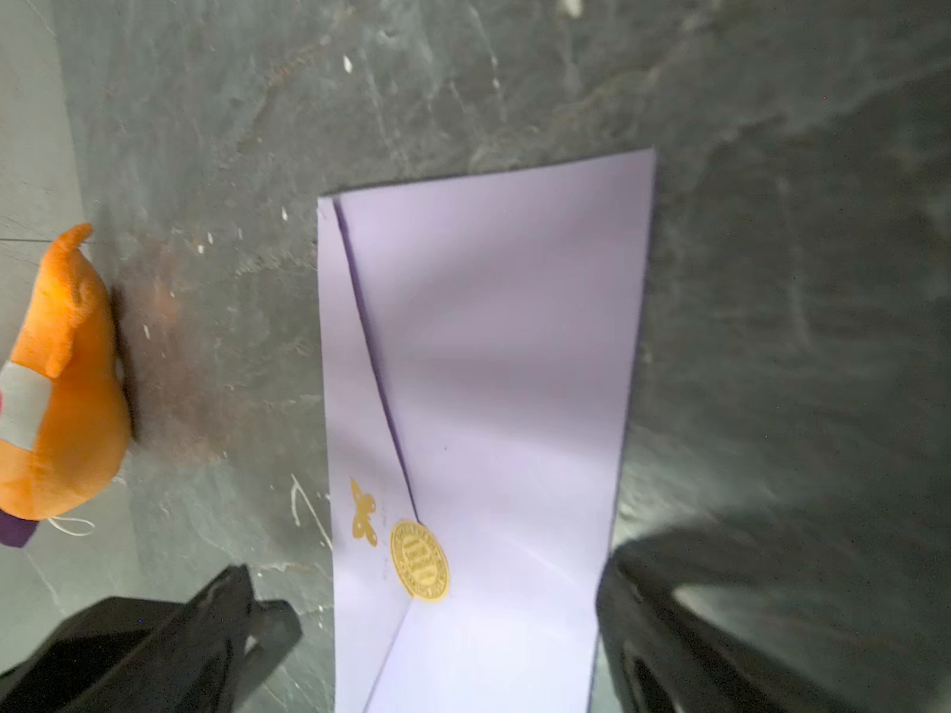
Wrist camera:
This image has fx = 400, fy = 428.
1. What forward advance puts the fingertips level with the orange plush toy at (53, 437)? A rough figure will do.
178 millimetres.
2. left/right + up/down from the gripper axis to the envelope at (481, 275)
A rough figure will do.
12 millimetres to the right, 59 millimetres up.
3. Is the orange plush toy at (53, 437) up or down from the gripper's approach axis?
Down.
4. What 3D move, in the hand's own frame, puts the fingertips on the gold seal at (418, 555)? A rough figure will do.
5 millimetres to the left, 30 millimetres down, 32 millimetres forward.
